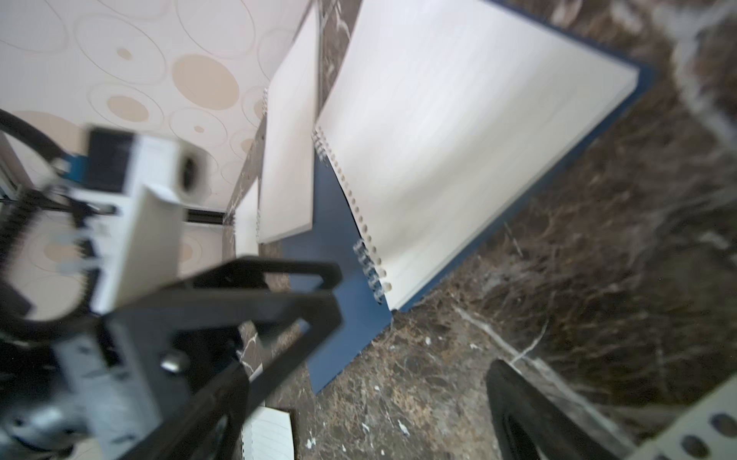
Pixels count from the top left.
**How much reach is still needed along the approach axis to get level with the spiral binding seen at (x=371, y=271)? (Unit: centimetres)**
It's 9.7 cm.

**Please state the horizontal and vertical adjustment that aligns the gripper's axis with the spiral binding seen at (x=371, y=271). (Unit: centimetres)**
Shift 0.2 cm to the right and 2.5 cm down.

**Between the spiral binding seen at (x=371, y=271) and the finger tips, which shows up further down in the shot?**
In the shot, the finger tips appear further down.

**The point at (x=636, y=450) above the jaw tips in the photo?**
No.

